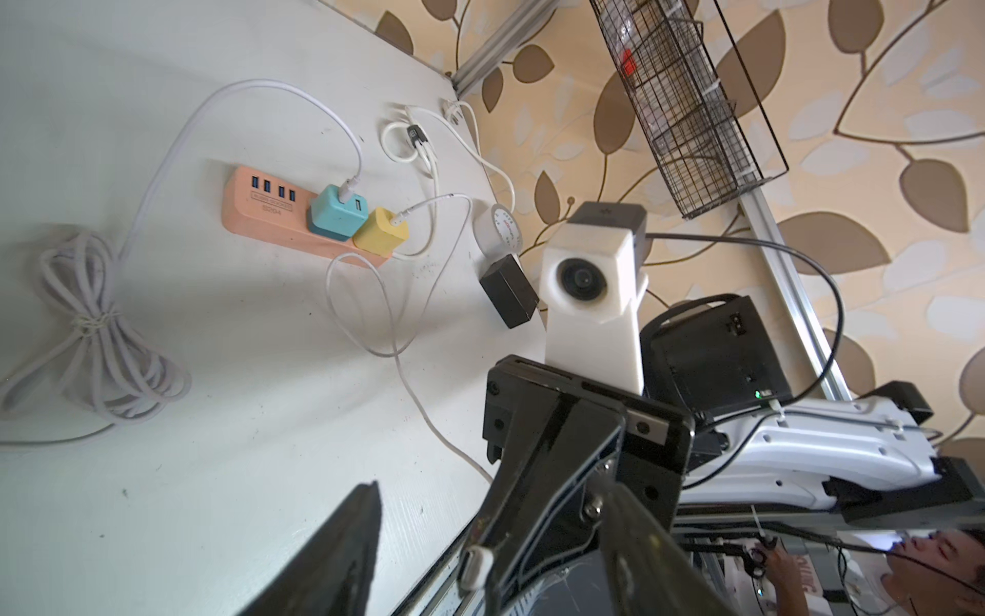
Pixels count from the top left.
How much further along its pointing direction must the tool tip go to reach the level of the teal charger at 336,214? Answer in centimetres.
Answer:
25.6 cm
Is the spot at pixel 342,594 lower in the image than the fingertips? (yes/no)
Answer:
yes
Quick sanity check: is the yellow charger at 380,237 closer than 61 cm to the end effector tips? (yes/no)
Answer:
yes
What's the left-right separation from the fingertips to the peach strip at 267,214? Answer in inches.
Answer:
left 7.8 in
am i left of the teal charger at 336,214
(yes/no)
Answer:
no
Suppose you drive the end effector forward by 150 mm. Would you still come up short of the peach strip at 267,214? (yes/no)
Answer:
yes
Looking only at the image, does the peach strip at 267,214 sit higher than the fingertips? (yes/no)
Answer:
yes
